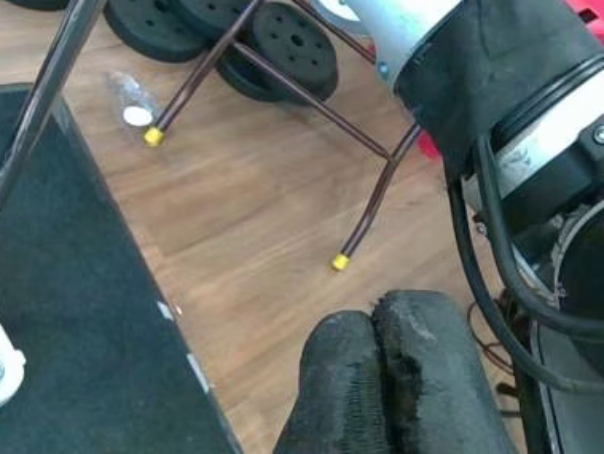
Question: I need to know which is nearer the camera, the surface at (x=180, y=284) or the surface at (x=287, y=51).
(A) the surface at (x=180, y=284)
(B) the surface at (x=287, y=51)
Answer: (A) the surface at (x=180, y=284)

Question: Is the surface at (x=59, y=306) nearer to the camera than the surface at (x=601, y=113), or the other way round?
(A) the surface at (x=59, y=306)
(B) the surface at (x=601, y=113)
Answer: (B) the surface at (x=601, y=113)

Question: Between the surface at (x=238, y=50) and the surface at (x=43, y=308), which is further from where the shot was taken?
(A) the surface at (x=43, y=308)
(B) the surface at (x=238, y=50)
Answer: (B) the surface at (x=238, y=50)

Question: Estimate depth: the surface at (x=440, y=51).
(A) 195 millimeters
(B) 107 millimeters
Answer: (A) 195 millimeters

